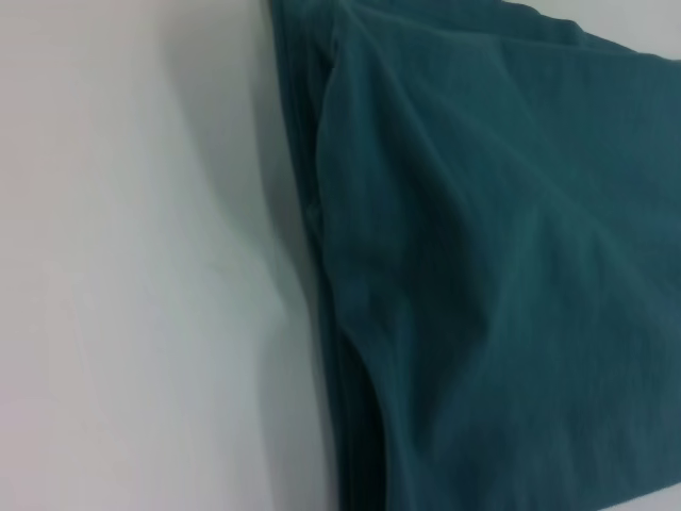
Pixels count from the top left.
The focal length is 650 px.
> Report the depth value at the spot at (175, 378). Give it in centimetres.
About 18 cm.
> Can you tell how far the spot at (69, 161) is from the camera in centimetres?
About 18 cm.
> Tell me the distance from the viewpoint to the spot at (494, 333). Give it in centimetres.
About 20 cm.
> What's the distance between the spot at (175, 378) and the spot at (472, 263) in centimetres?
About 9 cm.
